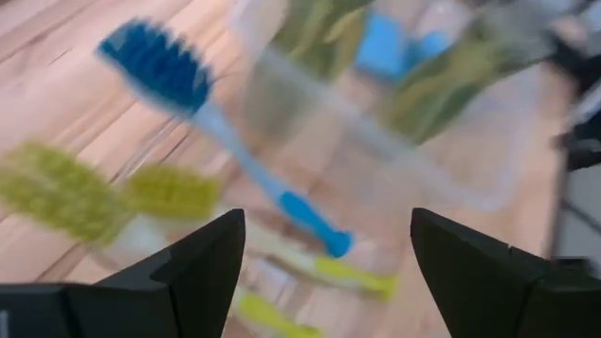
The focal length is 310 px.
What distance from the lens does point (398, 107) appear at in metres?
0.350

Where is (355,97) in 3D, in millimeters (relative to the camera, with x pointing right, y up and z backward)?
(74, 98, -419)

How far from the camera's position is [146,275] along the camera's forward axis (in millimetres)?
62

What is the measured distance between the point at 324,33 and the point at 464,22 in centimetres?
48.2

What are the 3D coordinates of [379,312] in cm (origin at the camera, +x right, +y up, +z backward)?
(8.6, -15.6, -32.8)

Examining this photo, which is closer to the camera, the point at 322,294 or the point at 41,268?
the point at 41,268

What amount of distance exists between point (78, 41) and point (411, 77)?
1.169 feet

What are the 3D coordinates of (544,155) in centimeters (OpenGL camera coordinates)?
(40.9, 2.2, -50.6)

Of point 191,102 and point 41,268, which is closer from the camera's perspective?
point 191,102

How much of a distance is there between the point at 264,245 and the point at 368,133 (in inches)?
6.55

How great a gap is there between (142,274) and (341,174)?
32.0cm

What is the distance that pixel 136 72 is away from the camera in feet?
0.599

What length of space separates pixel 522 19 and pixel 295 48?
16.3 centimetres

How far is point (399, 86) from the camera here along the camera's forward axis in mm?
342

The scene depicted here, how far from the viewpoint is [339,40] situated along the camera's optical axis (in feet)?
0.727

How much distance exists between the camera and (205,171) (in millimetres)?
322

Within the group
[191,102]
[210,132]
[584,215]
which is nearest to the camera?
[191,102]

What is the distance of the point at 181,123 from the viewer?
331 mm

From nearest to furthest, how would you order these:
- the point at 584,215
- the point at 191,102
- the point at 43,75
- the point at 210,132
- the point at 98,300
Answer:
the point at 98,300, the point at 191,102, the point at 210,132, the point at 43,75, the point at 584,215

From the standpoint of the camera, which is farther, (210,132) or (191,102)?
(210,132)

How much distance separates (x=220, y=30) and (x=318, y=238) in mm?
282

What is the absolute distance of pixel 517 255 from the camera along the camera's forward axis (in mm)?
70

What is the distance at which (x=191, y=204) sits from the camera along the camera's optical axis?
0.206 metres
